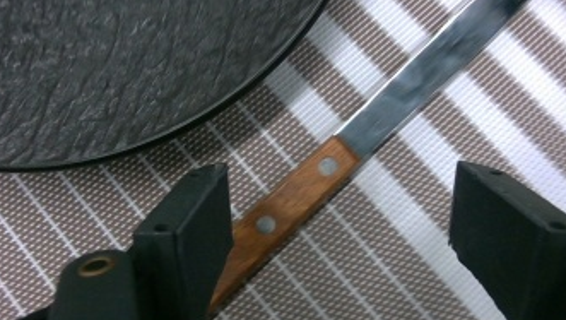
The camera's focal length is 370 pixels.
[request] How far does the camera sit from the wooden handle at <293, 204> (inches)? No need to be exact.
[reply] Around 5 in
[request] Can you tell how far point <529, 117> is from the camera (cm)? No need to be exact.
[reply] Around 13 cm
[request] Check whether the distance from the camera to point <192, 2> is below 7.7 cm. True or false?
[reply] False
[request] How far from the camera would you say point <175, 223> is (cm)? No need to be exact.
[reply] Around 7 cm
